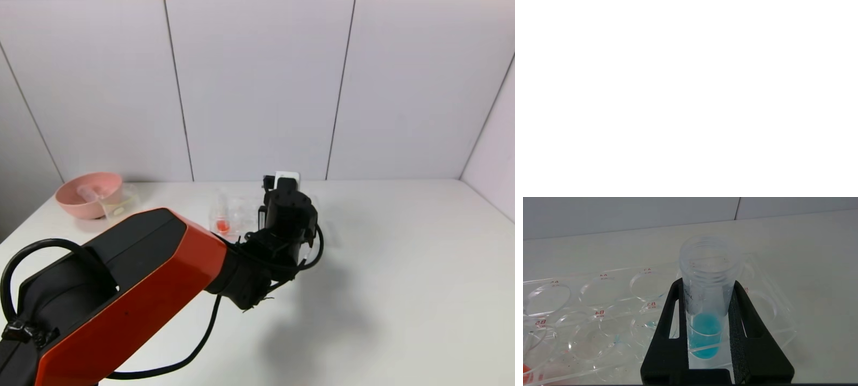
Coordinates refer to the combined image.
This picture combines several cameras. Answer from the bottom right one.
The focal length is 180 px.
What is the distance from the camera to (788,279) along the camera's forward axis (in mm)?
261

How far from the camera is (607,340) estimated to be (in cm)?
19.0

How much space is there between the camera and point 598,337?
193 mm

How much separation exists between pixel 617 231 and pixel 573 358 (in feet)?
0.724

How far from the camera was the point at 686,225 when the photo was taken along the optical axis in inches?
12.93

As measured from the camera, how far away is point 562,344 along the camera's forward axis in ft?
0.620

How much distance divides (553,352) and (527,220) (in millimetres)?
217

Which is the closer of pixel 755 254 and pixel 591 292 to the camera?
pixel 591 292

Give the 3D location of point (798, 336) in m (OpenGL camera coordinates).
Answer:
(0.127, -0.053, -0.206)

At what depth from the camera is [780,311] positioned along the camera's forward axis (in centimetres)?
22.5

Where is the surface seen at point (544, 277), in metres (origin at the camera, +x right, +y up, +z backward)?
(-0.207, 0.020, -0.247)

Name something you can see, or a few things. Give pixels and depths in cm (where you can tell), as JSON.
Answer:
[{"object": "blue tube", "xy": [706, 301]}, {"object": "rack", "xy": [586, 312], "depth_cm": 21.4}]

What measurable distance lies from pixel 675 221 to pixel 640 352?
23.0 cm

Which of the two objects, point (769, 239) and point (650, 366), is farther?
point (769, 239)

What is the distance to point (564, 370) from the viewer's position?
0.173 m

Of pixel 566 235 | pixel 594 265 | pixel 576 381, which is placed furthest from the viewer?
pixel 566 235

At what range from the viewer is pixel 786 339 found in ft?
0.663

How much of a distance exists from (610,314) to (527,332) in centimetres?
9.0
